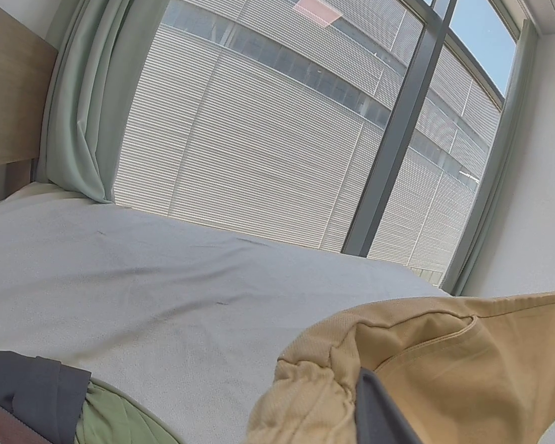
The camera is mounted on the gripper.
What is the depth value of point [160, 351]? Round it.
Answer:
about 14 inches
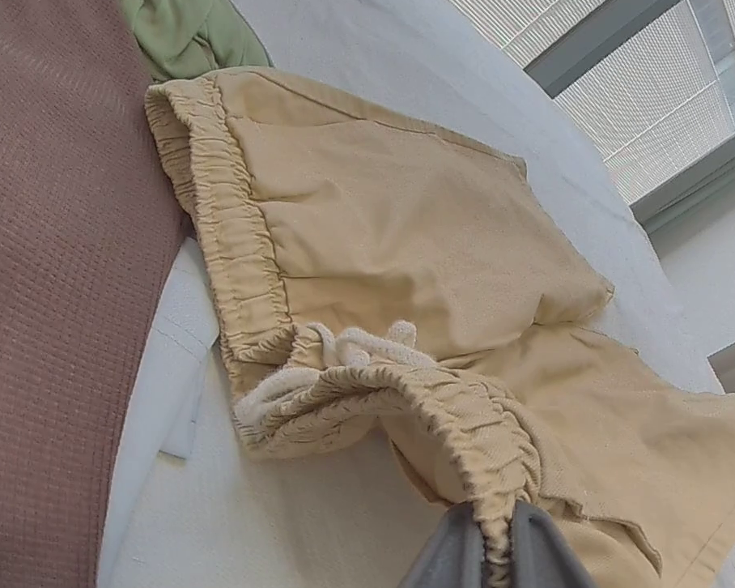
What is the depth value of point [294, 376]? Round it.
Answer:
about 5 inches
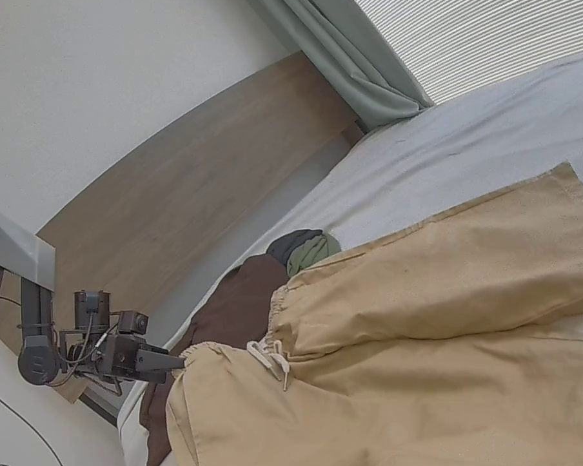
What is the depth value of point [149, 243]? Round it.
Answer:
about 40 inches
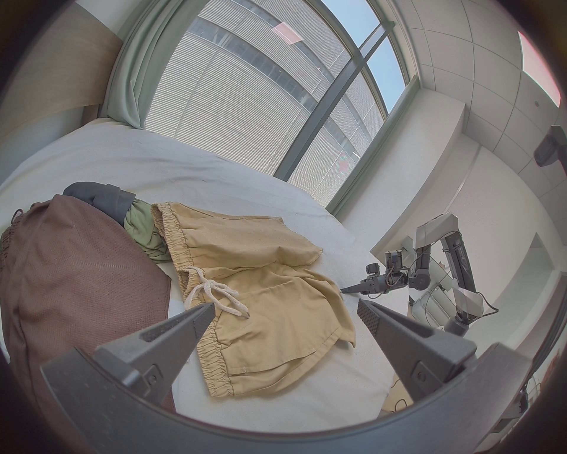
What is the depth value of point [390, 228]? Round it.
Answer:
about 70 inches
